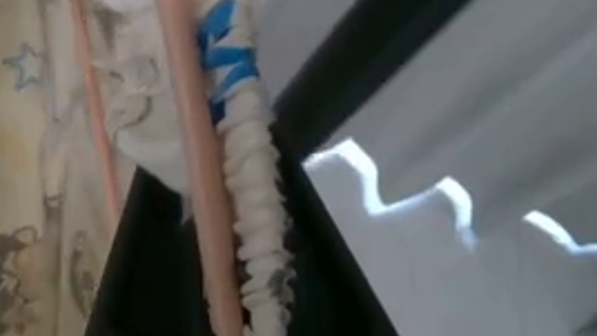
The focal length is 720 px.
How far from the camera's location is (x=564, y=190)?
140.3 centimetres

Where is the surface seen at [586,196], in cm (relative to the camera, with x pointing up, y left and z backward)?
(-5.1, -51.6, -144.8)

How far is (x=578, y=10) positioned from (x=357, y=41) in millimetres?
908

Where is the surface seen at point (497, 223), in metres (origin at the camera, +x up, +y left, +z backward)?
(-0.107, -0.376, -1.505)

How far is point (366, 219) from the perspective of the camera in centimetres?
138.1

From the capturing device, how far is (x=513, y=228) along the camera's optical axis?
1522mm

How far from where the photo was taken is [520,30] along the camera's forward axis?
1.05m

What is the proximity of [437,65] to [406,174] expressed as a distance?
0.30 m

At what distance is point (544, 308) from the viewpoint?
148.2 centimetres

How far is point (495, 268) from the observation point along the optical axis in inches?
57.74

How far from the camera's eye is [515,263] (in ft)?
4.90

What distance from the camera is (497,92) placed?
45.96 inches

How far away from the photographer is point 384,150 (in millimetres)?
1342

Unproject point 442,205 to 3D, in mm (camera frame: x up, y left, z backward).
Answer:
(-71, -265, -1465)

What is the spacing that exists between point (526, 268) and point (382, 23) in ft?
4.59
